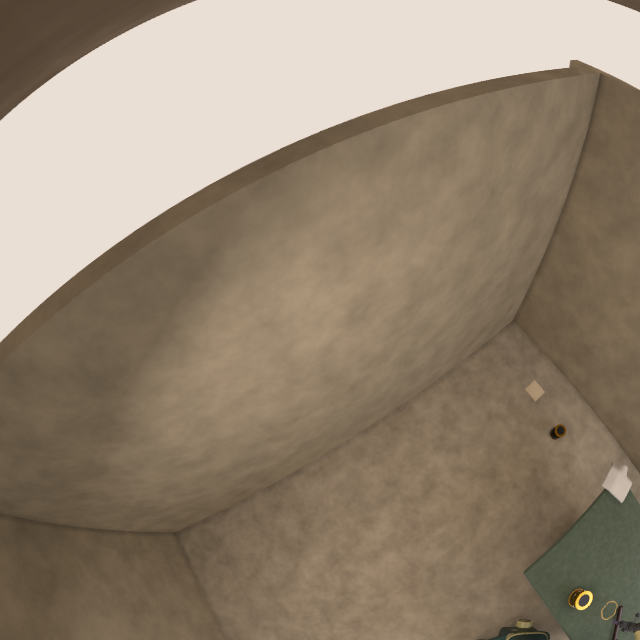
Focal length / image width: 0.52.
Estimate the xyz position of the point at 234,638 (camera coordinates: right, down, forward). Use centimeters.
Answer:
(-76.8, 286.0, 193.6)

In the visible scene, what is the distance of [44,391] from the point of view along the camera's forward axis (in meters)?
0.774

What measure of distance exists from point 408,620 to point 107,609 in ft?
7.376

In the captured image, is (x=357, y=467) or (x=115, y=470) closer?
(x=115, y=470)

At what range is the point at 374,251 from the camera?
114.1cm

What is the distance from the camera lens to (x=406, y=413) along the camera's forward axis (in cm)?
284.4

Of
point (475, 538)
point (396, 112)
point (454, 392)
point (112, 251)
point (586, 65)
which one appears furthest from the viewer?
point (454, 392)

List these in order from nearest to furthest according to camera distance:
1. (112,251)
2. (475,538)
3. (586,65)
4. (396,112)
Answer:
(112,251), (396,112), (586,65), (475,538)

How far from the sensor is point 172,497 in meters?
1.865

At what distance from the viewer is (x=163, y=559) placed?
2139 mm

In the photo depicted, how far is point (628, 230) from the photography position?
1.383m

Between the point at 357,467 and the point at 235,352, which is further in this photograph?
the point at 357,467

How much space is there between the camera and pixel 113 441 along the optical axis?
1.128 metres

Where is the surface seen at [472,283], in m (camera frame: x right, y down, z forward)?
(0.896, -0.214, 1.806)

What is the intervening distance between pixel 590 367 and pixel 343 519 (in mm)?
2538

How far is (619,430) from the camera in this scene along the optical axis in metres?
2.073

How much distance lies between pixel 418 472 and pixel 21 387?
108.56 inches

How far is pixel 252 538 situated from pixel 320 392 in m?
1.816

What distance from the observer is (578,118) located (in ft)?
3.831

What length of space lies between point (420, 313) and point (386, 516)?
5.929 feet

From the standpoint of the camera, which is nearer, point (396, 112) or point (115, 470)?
point (396, 112)

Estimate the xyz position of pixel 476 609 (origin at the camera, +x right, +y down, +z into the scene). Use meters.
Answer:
(1.277, 2.363, 1.764)

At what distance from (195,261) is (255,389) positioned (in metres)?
0.745
